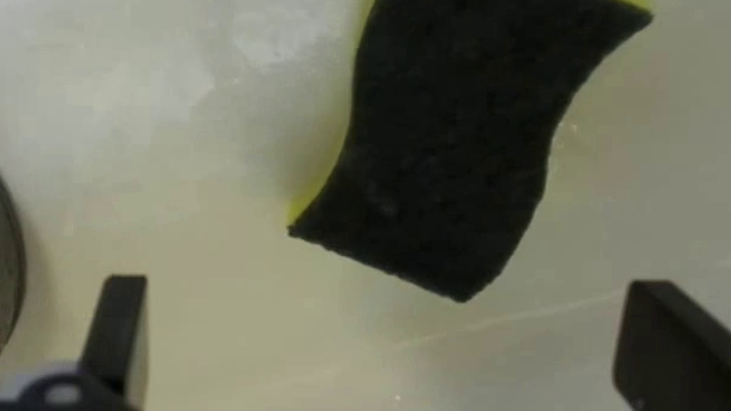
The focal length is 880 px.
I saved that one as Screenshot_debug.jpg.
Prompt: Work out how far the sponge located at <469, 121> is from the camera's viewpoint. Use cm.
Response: about 28.4 cm

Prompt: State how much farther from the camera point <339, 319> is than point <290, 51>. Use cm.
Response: about 6.3 cm

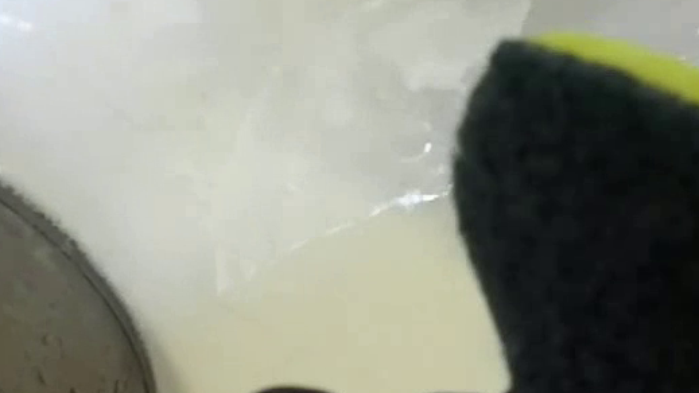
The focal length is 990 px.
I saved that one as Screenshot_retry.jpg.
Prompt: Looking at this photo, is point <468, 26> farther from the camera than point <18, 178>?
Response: nope

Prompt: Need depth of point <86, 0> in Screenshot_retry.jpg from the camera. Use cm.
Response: about 23.3 cm

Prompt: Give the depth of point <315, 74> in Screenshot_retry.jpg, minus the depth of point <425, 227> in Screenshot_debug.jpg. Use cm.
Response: -7.0 cm

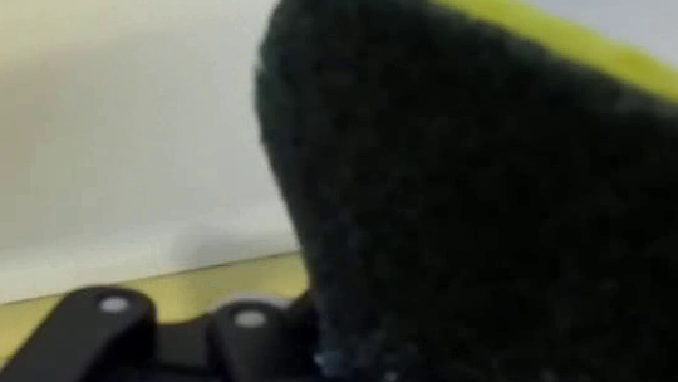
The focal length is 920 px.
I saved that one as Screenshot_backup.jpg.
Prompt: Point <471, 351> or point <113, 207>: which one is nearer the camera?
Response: point <471, 351>

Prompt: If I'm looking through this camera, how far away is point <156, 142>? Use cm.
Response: about 45.9 cm

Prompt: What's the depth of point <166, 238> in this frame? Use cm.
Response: about 42.8 cm

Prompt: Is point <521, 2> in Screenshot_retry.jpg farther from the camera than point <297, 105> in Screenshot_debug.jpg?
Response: nope

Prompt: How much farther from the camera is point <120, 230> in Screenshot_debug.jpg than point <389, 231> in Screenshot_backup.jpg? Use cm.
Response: 23.0 cm

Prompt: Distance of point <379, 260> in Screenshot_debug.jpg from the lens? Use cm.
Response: about 31.3 cm

